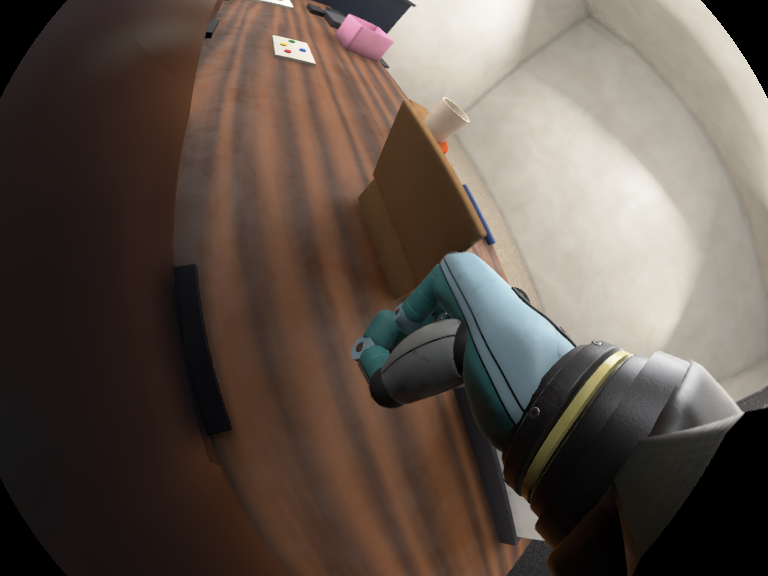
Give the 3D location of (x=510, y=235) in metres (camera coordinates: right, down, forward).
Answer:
(1.391, -0.577, 2.568)

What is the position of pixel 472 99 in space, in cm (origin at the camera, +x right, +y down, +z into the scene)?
(109.6, -233.4, 247.1)

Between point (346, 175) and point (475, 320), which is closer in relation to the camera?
point (475, 320)

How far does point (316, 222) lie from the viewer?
0.25 metres

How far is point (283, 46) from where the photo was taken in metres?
0.34

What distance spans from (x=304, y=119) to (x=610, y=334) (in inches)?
113.13

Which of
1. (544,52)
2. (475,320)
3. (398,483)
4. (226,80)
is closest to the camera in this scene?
(475,320)

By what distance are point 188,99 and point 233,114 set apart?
10.4 cm

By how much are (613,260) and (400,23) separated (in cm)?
285.1

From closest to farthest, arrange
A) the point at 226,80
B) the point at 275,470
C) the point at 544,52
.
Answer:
the point at 275,470 → the point at 226,80 → the point at 544,52

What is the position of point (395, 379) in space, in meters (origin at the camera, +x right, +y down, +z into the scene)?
(0.005, 0.039, 0.107)

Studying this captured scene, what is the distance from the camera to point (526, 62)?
184.7 cm

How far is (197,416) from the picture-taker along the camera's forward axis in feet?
0.34

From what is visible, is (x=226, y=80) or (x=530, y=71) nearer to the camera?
(x=226, y=80)

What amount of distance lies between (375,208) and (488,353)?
0.23 metres

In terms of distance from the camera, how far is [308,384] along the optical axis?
0.19 m

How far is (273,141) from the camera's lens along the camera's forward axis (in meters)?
0.25

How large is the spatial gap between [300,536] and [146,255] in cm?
21.6

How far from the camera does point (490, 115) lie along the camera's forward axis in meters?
2.42

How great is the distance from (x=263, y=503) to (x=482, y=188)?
9.959 feet

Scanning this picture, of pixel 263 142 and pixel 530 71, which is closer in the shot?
pixel 263 142

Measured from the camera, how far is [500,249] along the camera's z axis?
2248 millimetres

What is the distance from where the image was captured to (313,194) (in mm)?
258
